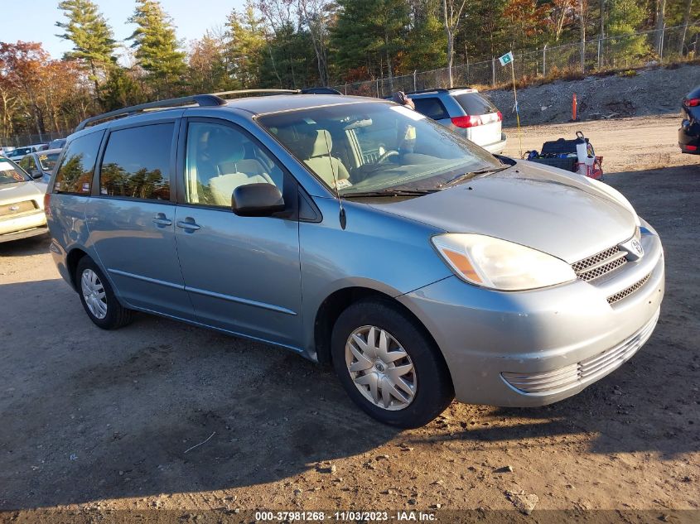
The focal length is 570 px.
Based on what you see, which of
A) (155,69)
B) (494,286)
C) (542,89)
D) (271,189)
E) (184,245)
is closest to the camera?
(494,286)

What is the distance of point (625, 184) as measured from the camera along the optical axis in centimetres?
922

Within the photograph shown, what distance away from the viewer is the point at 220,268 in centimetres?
385

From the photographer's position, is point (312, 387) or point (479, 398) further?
point (312, 387)

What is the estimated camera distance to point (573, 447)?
2912 millimetres

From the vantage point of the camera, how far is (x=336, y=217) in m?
3.20

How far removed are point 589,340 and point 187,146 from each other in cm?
296

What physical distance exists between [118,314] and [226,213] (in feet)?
7.11

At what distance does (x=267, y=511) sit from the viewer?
8.87ft

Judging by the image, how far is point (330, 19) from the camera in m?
55.1

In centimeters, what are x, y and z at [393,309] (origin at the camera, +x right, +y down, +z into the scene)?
(22, 25, 297)

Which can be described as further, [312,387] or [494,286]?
[312,387]

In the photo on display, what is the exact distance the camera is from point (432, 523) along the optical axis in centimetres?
251

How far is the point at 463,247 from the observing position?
2793 millimetres

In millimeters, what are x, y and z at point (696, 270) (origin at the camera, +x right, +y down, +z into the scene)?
(3088, 74, 5090)

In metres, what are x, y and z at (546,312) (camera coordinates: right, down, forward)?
(0.90, 0.23, 2.62)

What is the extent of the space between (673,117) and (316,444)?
23229mm

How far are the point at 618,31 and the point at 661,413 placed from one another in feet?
160

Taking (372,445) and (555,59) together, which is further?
(555,59)

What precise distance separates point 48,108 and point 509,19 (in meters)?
48.7

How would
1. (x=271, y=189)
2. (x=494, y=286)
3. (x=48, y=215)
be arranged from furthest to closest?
(x=48, y=215) → (x=271, y=189) → (x=494, y=286)

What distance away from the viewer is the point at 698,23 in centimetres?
3241

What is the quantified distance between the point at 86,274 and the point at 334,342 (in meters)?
3.24
